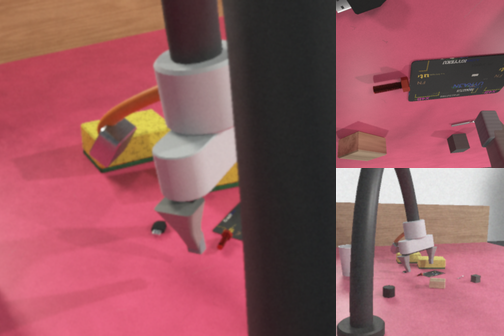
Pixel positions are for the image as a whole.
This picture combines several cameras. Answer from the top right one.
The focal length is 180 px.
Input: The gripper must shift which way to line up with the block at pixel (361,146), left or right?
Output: Left, judging by the image.
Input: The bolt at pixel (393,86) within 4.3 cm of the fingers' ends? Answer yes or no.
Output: yes
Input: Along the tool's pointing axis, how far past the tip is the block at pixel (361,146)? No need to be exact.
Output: Estimated 2 cm.
